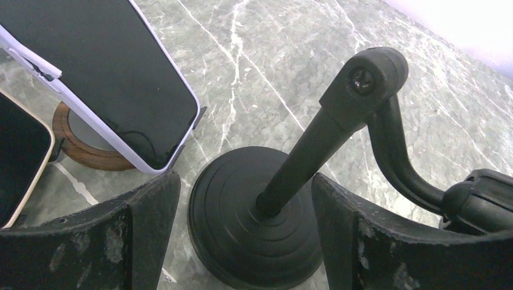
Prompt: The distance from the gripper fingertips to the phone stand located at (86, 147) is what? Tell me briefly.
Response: Around 4.9 inches to the phone stand located at (86, 147).

